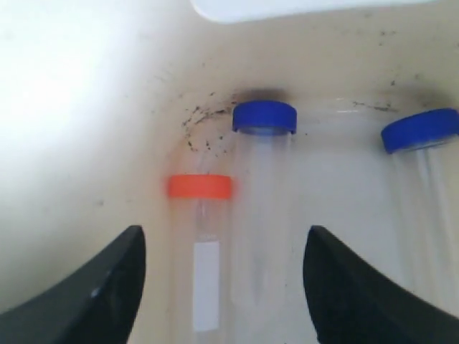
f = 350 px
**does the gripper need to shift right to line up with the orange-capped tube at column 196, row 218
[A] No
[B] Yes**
A

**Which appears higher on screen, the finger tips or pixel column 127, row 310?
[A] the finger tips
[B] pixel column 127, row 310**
A

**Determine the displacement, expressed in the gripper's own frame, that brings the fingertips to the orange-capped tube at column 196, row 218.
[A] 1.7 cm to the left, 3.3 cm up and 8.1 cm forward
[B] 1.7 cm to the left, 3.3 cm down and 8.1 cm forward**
B

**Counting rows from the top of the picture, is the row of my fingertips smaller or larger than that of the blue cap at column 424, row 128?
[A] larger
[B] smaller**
A

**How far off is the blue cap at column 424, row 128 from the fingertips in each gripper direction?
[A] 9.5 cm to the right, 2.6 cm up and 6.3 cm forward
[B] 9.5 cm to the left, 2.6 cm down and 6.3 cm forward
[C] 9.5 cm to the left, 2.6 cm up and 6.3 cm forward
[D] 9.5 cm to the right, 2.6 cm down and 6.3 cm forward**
A

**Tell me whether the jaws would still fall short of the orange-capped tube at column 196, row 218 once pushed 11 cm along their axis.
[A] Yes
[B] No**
B

